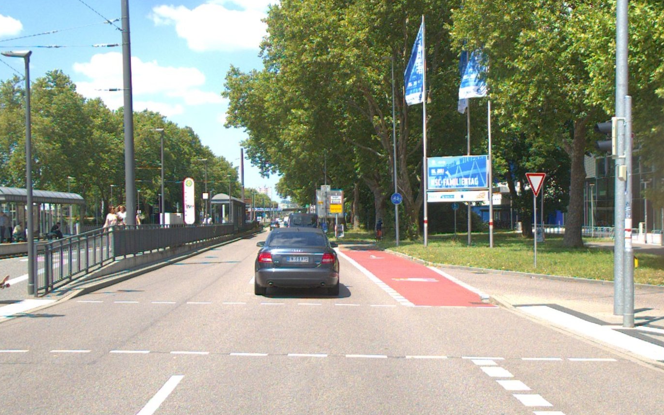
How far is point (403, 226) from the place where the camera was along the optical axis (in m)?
49.7

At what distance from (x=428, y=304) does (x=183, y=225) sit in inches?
877

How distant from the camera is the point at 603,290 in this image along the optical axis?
63.1ft

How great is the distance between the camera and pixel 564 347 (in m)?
10.0

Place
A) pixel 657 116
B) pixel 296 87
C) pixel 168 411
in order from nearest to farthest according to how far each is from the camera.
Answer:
pixel 168 411 < pixel 657 116 < pixel 296 87

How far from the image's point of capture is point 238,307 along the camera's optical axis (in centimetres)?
1430

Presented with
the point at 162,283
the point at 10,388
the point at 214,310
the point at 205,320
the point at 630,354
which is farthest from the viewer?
the point at 162,283

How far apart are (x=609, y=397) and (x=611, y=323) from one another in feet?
19.1

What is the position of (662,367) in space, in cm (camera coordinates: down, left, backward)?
(170, -367, -856)

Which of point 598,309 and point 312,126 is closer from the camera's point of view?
point 598,309

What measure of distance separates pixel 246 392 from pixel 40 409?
5.58ft

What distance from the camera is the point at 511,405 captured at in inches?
263

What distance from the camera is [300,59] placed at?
142ft

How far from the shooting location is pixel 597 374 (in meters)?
8.14

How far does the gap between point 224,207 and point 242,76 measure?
1045 centimetres

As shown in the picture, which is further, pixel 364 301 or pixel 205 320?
pixel 364 301

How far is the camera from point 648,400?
6.89m

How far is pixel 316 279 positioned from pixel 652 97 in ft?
39.9

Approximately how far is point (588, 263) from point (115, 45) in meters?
17.2

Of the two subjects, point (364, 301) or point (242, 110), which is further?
point (242, 110)

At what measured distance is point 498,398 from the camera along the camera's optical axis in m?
6.97

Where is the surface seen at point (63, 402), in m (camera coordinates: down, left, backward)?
(1.56, 2.24, -6.61)

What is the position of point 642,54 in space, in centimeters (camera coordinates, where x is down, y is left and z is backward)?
(-395, -839, -2104)
